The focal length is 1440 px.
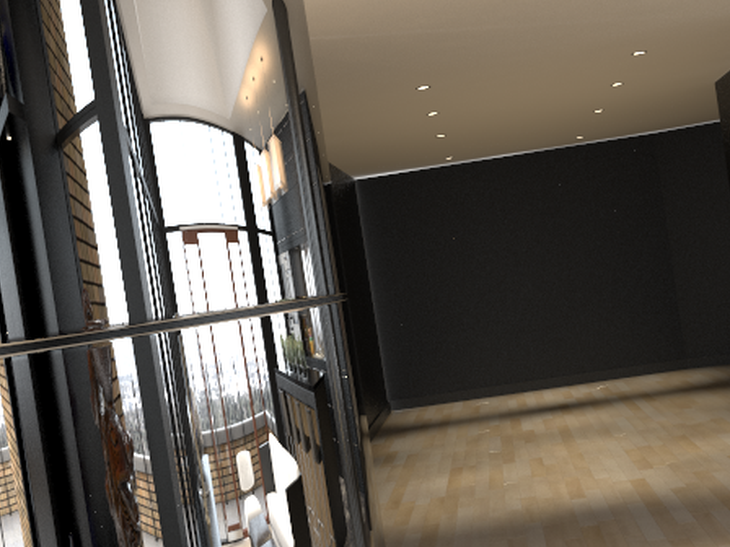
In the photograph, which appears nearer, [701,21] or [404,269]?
[701,21]

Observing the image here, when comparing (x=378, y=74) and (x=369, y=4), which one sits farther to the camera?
(x=378, y=74)

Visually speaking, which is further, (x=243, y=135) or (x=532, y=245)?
(x=532, y=245)

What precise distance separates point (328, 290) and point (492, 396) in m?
15.6

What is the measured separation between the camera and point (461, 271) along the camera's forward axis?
54.6 ft

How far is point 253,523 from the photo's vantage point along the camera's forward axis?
38.2 inches

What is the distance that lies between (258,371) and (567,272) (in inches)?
620

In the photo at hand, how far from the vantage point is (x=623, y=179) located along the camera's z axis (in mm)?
16500

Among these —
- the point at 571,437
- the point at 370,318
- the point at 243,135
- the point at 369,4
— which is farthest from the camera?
the point at 370,318

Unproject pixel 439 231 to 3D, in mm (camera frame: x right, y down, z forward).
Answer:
(858, -478, 16674)

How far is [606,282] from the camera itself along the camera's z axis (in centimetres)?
1652

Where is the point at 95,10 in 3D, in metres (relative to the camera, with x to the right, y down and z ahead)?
(-0.17, -0.17, 0.93)

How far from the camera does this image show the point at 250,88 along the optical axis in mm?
1036

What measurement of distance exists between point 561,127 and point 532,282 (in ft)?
9.60

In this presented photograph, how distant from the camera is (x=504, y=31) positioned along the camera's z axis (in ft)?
25.6

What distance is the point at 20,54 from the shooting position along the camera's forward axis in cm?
90

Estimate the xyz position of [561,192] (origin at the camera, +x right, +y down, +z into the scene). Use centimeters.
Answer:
(226, -92, 1656)

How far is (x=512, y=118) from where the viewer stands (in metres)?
12.4

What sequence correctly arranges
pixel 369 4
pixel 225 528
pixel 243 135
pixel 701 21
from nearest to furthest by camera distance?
pixel 225 528, pixel 243 135, pixel 369 4, pixel 701 21

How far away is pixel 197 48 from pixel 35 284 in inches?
8.2

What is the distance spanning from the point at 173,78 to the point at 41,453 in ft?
0.86

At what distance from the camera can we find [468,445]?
12356 millimetres

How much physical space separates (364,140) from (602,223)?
16.1 feet
